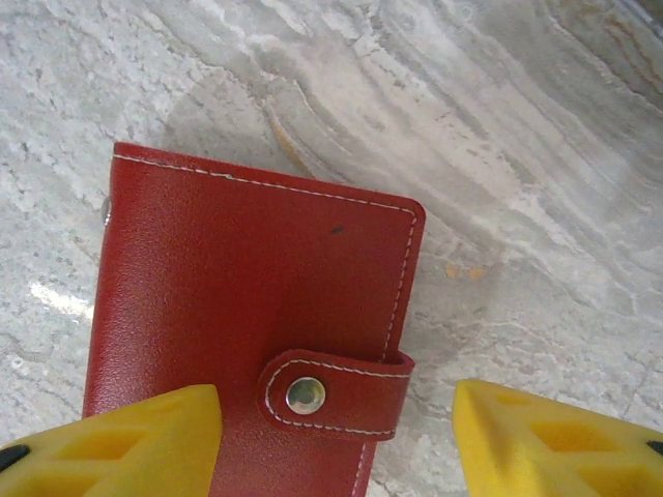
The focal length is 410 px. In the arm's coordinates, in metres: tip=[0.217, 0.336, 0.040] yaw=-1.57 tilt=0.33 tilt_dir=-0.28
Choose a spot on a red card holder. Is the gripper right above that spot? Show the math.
Red card holder: at (256, 284)
Spot straight below the gripper: (334, 386)
Error right in the picture: about -0.018 m
Error up in the picture: about 0.026 m
Picture right, in the arm's axes = (cos(yaw), sin(yaw)) = (cos(-1.57), sin(-1.57)) = (0.001, -1.000)
Picture up, in the arm's axes = (-sin(yaw), cos(yaw)) = (1.000, 0.001)
Move = error right * picture right + error up * picture up = -0.018 * (0.001, -1.000) + 0.026 * (1.000, 0.001) = (0.026, 0.018) m
New position = tip + move = (0.217, 0.336) + (0.026, 0.018) = (0.243, 0.354) m
Distance to move = sqrt(0.026^2 + 0.018^2) = 0.032 m
Lined up (within 0.02 m)? 0.032 >= 0.02, so no
